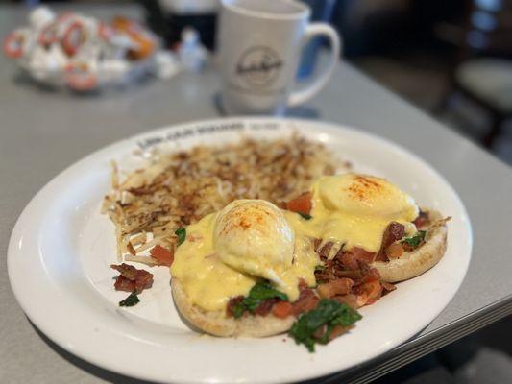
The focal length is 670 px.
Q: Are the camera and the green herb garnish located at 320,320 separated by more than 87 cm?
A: No
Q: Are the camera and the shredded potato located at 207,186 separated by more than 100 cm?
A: No
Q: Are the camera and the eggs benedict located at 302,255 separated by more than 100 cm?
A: No
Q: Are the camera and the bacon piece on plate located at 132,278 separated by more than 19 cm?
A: Yes
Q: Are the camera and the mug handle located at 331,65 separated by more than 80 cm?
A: No
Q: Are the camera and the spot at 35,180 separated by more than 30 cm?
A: Yes
